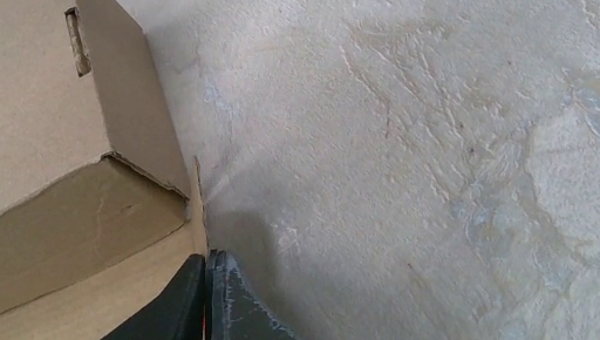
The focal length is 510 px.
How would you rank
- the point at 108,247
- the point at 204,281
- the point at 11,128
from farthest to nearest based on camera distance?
the point at 108,247, the point at 11,128, the point at 204,281

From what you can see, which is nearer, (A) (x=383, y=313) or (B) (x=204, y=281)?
(B) (x=204, y=281)

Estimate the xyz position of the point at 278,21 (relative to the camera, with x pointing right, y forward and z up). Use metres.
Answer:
(-0.009, 0.201, 0.059)

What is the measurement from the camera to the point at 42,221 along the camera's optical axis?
0.145 meters

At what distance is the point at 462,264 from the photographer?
0.150m

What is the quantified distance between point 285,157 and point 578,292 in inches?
3.68

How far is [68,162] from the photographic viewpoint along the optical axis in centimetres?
13.6

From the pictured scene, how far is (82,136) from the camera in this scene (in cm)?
13.8

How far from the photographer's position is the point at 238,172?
180mm

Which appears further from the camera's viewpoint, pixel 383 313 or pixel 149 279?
pixel 149 279

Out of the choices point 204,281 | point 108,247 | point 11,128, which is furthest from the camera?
point 108,247

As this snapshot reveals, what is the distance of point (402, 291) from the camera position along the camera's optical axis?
151mm

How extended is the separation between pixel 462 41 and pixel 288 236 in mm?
87

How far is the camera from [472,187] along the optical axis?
0.158 m

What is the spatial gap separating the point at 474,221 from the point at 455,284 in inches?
0.77

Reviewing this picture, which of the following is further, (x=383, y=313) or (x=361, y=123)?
(x=361, y=123)

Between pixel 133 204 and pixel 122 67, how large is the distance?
5.2 cm

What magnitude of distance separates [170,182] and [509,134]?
4.20 inches

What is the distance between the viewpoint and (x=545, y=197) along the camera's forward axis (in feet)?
0.496

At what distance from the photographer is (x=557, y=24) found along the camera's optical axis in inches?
6.68

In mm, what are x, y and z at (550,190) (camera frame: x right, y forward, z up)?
(70, 152, -6)

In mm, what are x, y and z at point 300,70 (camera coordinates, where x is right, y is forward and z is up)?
(0, 189, 37)

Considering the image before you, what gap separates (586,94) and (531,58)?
1.9cm
